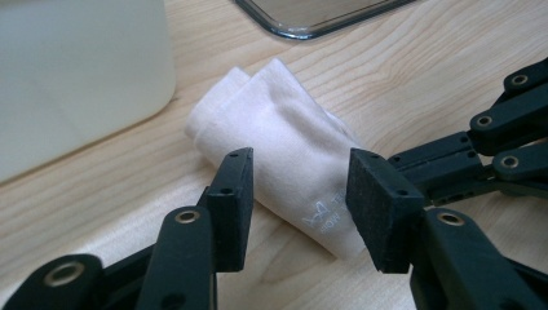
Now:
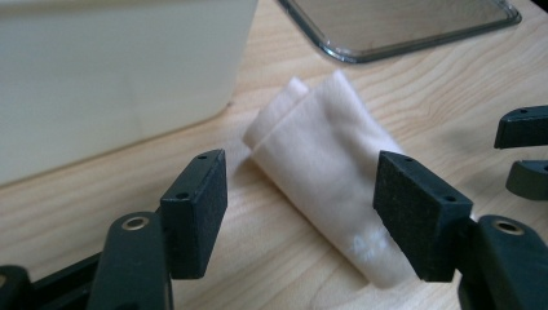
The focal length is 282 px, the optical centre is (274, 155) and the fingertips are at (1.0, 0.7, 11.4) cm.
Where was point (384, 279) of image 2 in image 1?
[339, 251]
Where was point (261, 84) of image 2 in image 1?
[209, 75]
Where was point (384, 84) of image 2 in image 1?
[340, 54]
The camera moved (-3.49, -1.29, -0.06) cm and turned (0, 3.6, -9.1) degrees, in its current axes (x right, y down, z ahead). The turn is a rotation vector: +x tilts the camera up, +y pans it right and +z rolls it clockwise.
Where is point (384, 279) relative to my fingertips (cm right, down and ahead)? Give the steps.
Match in image 1: (339, 251)
Lens distortion: small
With the camera's turn undone = (339, 251) rotated by (0, -3.6, 9.1) degrees = (305, 258)
Parallax in x = 305 - 384 = -79 px
Pixels from centre = 305 - 274 = 31 px
Depth = (focal length · move right - pixels from centre · move ahead) / parallax = (282 · (-3.49) - 31 · (-0.06)) / (-79) = (-984.18 - (-1.86)) / (-79) = -982.32 / (-79) = 12.4 cm
Right of the camera = (x - centre x) · depth / focal length = (384 - 274) · 12.4 / 282 = 4.8 cm
Down from the camera = (y - centre y) · depth / focal length = (279 - 155) · 12.4 / 282 = 5.5 cm
Offset = (right, down, depth) - fingertips = (4.8, 5.5, 12.4) - (1.0, 0.7, 11.4) = (3.8, 4.8, 1.0) cm
Between the fingers? no
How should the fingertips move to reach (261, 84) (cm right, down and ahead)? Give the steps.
Match in image 1: (209, 75)
Lens distortion: small
With the camera's turn undone = (209, 75) rotated by (0, -3.6, 9.1) degrees = (204, 63)
Parallax in x = 204 - 261 = -57 px
Pixels from centre = 204 - 274 = -70 px
Depth = (focal length · move right - pixels from centre · move ahead) / parallax = (282 · (-3.49) - (-70) · (-0.06)) / (-57) = (-984.18 - 4.2) / (-57) = -988.38 / (-57) = 17.3 cm
Right of the camera = (x - centre x) · depth / focal length = (261 - 274) · 17.3 / 282 = -0.8 cm
Down from the camera = (y - centre y) · depth / focal length = (84 - 155) · 17.3 / 282 = -4.4 cm
Offset = (right, down, depth) - fingertips = (-0.8, -4.4, 17.3) - (1.0, 0.7, 11.4) = (-1.8, -5.1, 5.9) cm
Between the fingers? no
